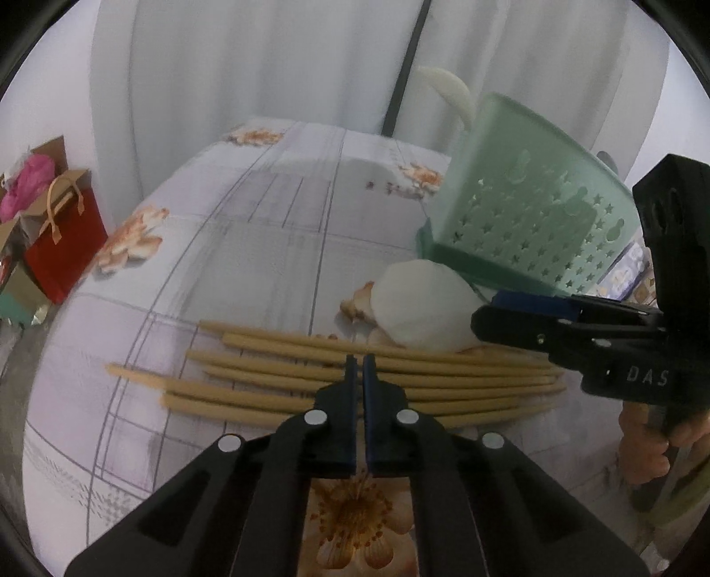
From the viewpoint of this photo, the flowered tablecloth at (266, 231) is 191 millimetres away.
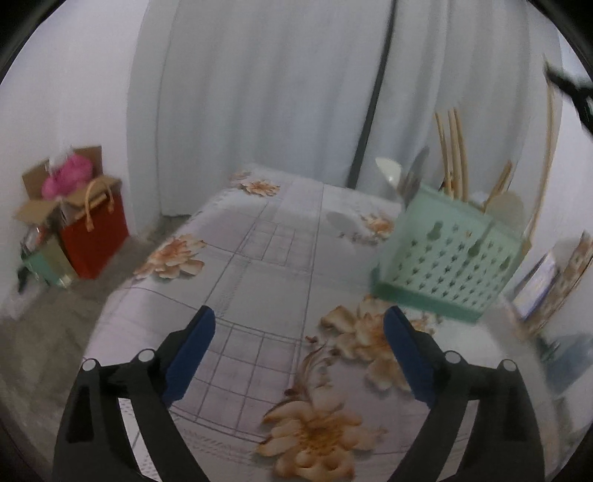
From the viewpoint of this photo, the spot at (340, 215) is 430 millimetres away.
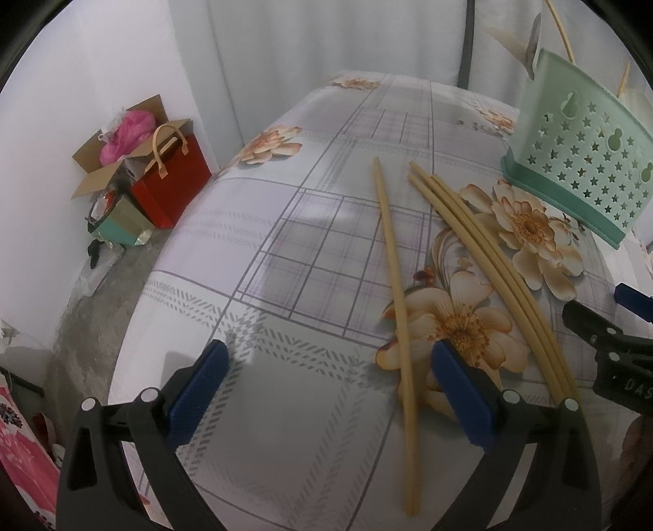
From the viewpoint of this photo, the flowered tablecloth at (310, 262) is 140 millimetres away.
